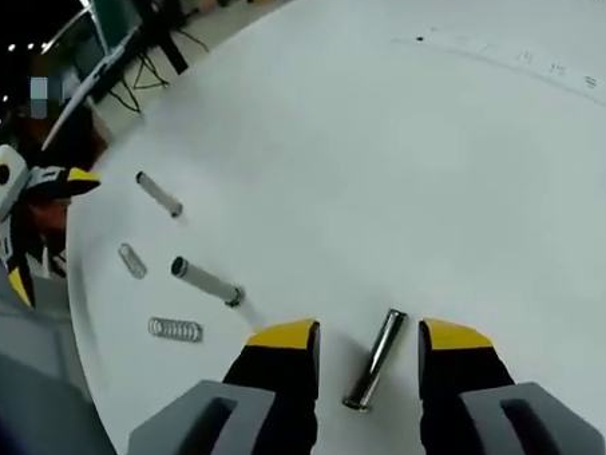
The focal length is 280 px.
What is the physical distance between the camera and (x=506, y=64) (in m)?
0.202

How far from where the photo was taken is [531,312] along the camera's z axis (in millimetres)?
110

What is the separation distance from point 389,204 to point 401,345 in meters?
0.092

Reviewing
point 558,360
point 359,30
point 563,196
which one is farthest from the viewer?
point 359,30

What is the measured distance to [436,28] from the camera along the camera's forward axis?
280 mm

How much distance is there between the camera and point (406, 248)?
16.1cm

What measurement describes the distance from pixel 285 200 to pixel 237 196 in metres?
0.051

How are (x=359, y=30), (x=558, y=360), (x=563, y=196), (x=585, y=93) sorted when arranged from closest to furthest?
(x=558, y=360), (x=563, y=196), (x=585, y=93), (x=359, y=30)

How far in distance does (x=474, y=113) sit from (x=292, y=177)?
0.530 feet

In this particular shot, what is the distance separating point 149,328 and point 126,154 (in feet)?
1.144

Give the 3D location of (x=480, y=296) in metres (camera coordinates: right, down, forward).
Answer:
(0.094, 0.040, 0.128)

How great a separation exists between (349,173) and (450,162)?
75 mm

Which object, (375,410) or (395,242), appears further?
(395,242)

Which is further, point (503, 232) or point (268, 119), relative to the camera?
point (268, 119)

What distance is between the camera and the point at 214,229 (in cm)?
23.2

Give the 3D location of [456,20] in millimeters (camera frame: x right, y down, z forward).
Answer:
(206, -296, 280)

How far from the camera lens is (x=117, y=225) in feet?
1.029

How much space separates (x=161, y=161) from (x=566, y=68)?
0.512 m

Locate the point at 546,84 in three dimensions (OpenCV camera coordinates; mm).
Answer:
(229, -136, 171)

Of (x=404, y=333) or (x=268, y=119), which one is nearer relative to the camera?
(x=404, y=333)

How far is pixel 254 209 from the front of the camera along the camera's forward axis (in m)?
0.225

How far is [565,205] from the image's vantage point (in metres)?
0.124

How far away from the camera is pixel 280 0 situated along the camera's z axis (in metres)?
3.489
